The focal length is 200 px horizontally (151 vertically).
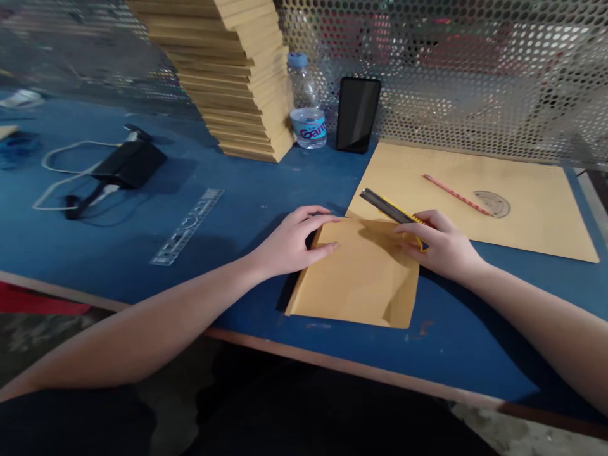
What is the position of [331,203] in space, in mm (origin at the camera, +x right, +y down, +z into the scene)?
(54, -64, 393)

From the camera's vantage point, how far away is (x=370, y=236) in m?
0.335

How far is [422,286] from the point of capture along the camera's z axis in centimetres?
27.2

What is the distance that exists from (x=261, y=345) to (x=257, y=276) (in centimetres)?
12.2

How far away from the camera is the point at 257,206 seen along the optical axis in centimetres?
42.3

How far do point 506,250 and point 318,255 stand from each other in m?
0.308

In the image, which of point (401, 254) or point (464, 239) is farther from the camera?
point (401, 254)

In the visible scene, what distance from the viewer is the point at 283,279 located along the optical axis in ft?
1.010

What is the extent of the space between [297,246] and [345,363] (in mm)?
203

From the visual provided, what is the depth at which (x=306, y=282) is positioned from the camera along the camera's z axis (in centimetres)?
30.7

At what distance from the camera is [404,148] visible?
45.7 cm

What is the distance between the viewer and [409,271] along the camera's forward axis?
0.933ft

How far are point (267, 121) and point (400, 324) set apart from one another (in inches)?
20.11

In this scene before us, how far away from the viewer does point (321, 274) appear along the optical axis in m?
0.308

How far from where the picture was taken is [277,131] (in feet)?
1.484

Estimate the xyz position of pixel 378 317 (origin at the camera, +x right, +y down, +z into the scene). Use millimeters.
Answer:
(100, 162, 257)

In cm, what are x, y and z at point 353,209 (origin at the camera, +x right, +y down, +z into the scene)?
(9.4, -4.6, 37.4)

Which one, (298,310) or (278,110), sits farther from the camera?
(278,110)

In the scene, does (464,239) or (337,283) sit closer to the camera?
(464,239)

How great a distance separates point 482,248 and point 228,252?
1.399 ft

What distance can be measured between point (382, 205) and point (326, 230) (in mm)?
115
